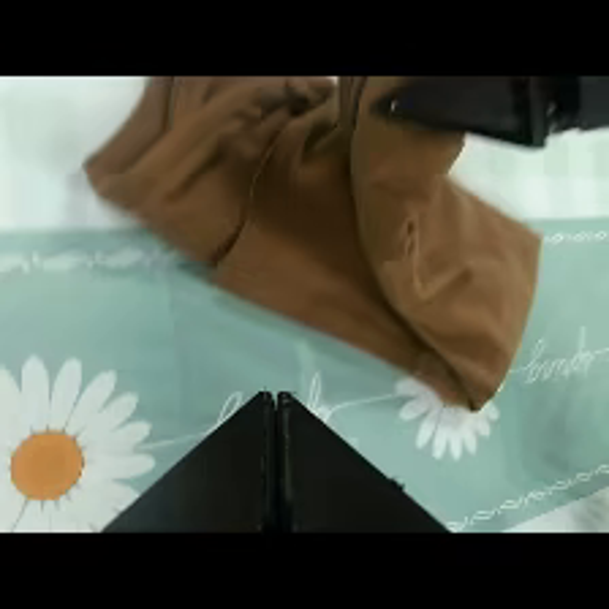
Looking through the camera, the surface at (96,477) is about 0.363 meters away.
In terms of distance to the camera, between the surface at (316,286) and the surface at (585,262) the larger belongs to the surface at (585,262).
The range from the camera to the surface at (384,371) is 0.484 meters.
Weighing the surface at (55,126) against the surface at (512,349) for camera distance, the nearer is the surface at (55,126).
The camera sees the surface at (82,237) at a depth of 0.371 meters.
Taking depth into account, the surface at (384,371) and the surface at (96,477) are 0.221 meters apart.
